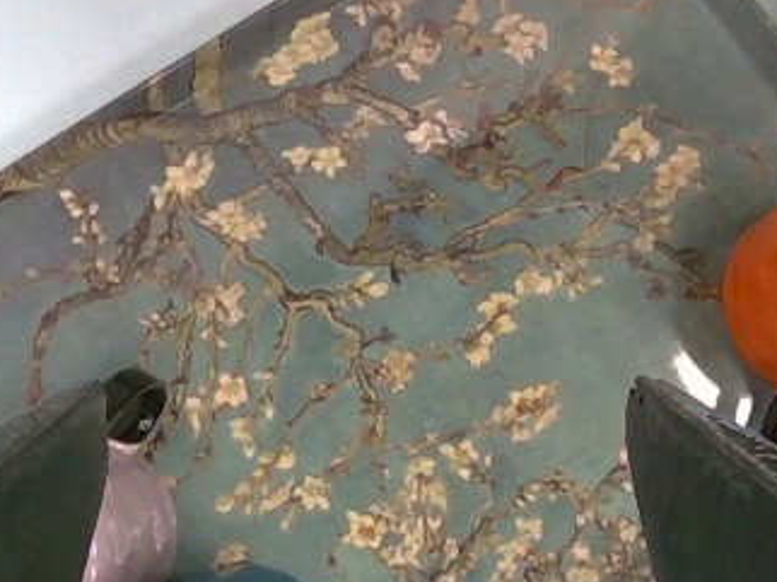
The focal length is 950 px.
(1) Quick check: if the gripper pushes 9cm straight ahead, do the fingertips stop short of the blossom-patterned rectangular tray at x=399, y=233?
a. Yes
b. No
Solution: a
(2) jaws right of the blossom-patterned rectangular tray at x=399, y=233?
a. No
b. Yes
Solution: a
